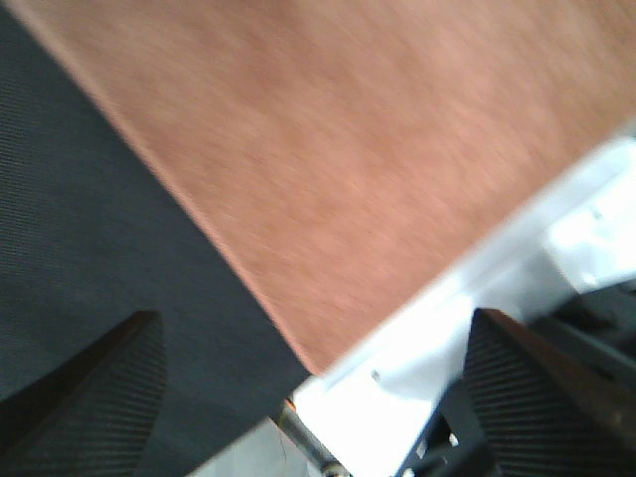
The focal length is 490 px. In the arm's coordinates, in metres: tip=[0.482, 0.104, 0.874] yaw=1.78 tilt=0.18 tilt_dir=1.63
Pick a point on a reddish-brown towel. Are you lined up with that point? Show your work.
Reddish-brown towel: pixel (328, 88)
Spot straight below the gripper: (262, 173)
Error right in the image ≈ 0.033 m
Error up in the image ≈ 0.043 m
Image right, in the arm's axes = (cos(yaw), sin(yaw)) = (cos(1.78), sin(1.78)) = (-0.208, 0.978)
Image up, in the arm's axes = (-sin(yaw), cos(yaw)) = (-0.978, -0.208)
Move = error right · image right + error up · image up = 0.033 · (-0.208, 0.978) + 0.043 · (-0.978, -0.208) = (-0.049, 0.023) m
Goal = tip + move = (0.482, 0.104) + (-0.049, 0.023) = (0.433, 0.127) m
Length of the move = √((-0.049)² + 0.023²) = 0.054 m
Lined up (within 0.02 m)? 0.054 ≥ 0.02, so no
